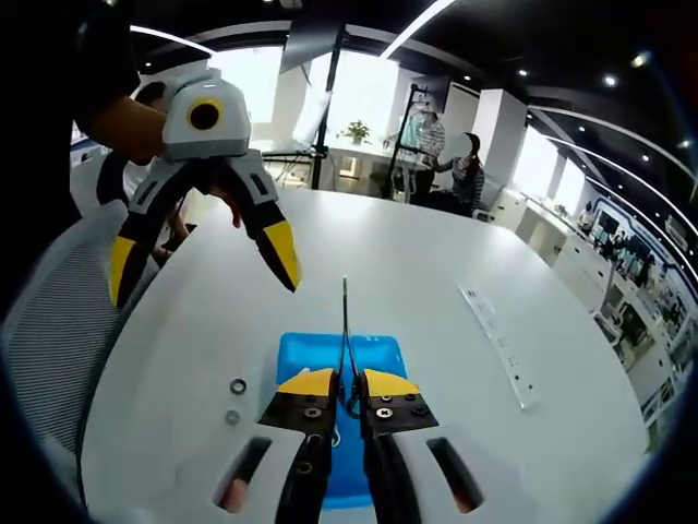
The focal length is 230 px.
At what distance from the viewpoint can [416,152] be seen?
1.647 m

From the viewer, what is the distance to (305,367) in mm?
238

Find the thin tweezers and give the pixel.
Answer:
(346, 317)

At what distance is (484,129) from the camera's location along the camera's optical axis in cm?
313.5

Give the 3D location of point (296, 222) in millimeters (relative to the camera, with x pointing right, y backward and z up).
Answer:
(-130, -533, 107)

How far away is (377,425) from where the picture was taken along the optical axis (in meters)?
0.064

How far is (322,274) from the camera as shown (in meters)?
0.391

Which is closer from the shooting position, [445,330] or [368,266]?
[445,330]

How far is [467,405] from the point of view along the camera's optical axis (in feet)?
0.738

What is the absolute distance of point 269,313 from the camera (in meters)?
0.298

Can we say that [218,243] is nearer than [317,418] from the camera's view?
No

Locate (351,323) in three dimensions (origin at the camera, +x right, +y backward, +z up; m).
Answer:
(0.002, -0.314, -0.079)

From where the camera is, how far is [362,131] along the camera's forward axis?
2.748 m

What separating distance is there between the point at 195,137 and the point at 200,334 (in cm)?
23.0

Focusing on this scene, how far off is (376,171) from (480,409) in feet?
9.193

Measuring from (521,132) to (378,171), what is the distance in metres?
3.233

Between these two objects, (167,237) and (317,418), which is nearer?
(317,418)

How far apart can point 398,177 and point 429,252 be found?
6.696ft
